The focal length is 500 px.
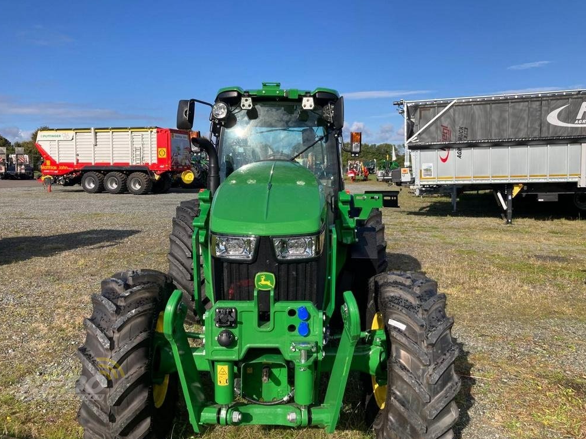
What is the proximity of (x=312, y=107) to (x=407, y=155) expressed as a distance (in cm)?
1126

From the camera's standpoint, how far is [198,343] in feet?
12.6

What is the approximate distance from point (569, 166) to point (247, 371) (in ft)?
43.6

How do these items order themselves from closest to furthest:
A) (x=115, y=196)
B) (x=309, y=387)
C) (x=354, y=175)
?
1. (x=309, y=387)
2. (x=115, y=196)
3. (x=354, y=175)

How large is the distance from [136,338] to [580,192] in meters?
14.1

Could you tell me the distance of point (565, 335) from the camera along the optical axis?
16.4 feet

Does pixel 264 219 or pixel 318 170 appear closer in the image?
pixel 264 219

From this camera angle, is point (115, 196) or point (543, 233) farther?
point (115, 196)

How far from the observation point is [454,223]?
14.0 m

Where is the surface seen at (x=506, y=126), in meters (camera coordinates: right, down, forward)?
(5.92, -2.57, 13.71)

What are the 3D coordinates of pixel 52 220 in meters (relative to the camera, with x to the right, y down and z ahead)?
(-6.59, 0.04, 13.62)

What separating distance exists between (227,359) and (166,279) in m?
0.91

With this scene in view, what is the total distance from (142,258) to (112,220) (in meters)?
5.99

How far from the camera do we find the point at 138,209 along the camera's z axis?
16798mm

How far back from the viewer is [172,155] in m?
24.0

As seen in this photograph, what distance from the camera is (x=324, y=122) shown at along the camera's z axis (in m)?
4.64

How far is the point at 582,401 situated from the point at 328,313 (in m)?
2.06

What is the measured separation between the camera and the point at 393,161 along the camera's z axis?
31.5 m

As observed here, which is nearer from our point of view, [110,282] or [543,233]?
[110,282]

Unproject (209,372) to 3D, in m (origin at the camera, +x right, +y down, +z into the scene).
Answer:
(-0.56, 1.03, 3.34)

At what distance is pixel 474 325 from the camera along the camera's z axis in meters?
5.29

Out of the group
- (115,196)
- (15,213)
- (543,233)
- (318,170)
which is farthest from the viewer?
(115,196)

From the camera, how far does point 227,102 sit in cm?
462
